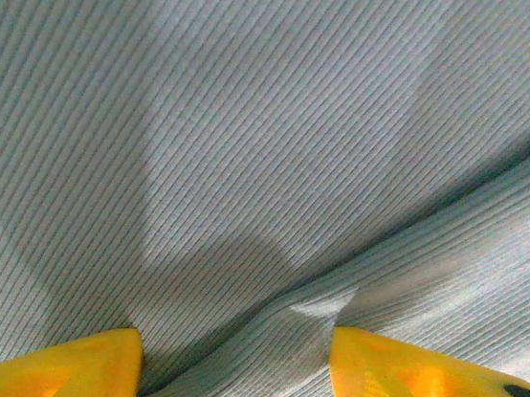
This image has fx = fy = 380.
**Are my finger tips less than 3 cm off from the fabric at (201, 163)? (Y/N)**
N

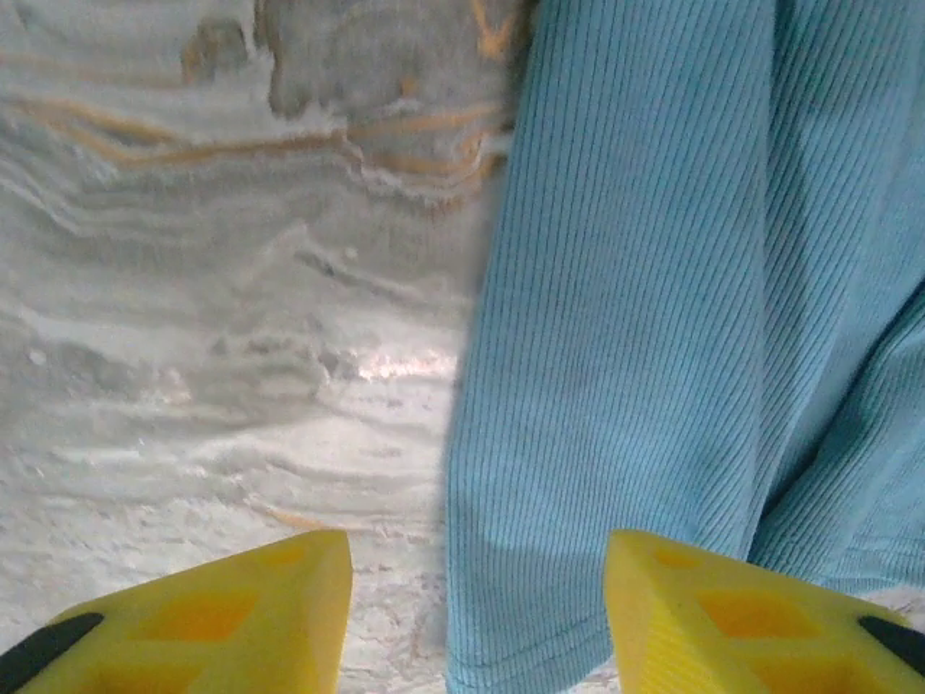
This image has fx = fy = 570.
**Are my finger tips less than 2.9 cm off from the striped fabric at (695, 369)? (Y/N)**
N

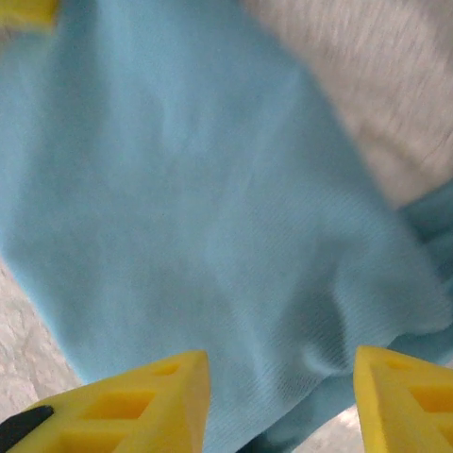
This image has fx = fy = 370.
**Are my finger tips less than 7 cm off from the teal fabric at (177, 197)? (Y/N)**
N

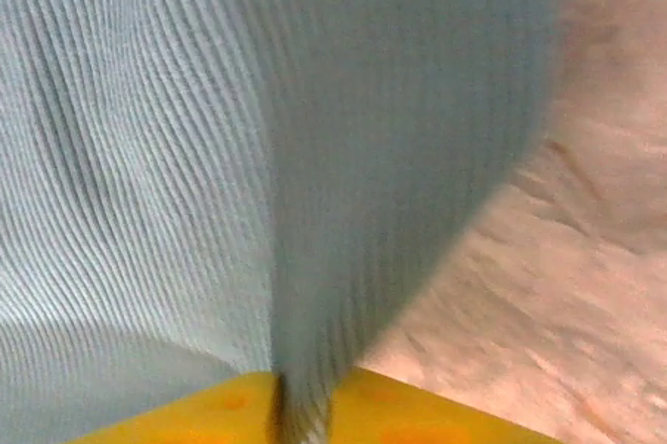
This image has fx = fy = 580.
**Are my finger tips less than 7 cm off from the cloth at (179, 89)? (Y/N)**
Y

